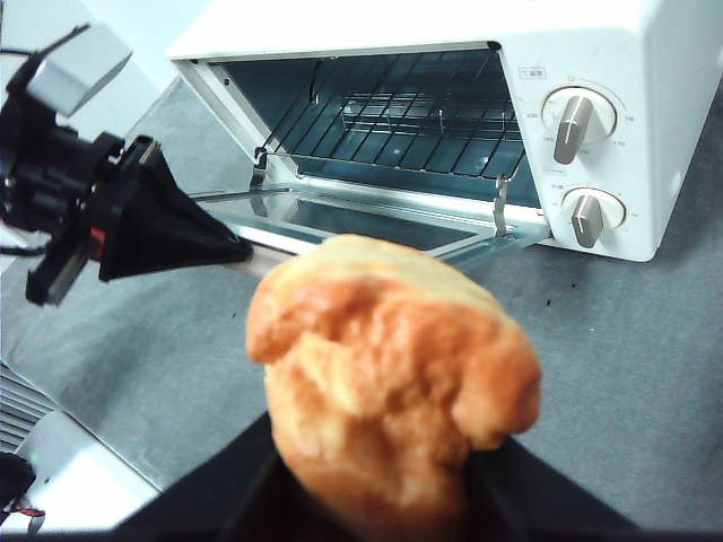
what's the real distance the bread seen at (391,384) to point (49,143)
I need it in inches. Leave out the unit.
12.6
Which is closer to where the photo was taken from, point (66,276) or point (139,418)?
point (66,276)
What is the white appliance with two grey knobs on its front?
A toaster oven
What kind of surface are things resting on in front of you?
A grey, flat surface
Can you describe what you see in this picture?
A piece of golden-brown bread is held close to the camera in front of an open white toaster oven on a grey surface, while another black robot arm reaches toward the oven's door from the left.
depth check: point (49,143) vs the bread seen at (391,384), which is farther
point (49,143)
